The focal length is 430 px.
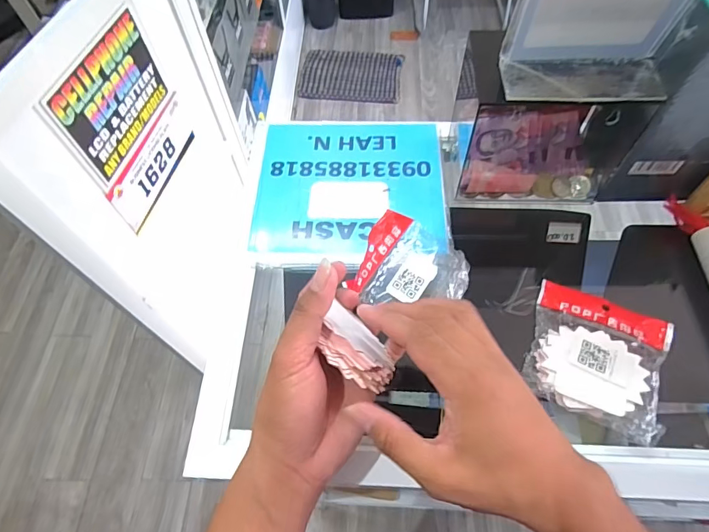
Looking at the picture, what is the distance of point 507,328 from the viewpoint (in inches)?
21.70

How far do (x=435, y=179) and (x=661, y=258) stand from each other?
0.254 m

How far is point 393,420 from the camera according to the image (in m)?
0.267

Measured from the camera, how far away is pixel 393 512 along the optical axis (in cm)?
124.1

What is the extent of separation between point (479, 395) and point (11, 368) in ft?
5.654

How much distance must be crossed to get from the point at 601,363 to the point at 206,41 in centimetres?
104.4

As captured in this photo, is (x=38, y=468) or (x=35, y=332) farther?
(x=35, y=332)

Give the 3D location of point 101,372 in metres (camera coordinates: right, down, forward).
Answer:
(-0.848, 0.357, 1.453)

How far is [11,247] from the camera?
1.696 m

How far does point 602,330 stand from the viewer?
0.388m

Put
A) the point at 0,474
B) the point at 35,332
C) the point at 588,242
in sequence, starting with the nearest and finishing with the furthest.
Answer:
the point at 588,242, the point at 0,474, the point at 35,332

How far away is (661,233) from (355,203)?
12.88 inches

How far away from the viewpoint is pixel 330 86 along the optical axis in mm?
2044

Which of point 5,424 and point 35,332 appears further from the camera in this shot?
point 35,332

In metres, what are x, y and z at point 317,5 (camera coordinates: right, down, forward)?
(-0.183, -1.281, 2.134)

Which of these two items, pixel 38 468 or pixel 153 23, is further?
pixel 38 468

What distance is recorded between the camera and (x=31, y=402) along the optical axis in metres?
1.387

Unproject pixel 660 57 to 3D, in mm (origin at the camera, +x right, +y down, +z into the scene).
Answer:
(254, -173, 361)

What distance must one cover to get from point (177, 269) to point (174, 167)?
0.820ft

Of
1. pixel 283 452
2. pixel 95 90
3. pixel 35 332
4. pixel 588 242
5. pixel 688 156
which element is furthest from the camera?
pixel 35 332

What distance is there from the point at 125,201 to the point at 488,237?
70.1 centimetres

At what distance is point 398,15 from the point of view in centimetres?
227.0

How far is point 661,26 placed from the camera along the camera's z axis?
341 millimetres
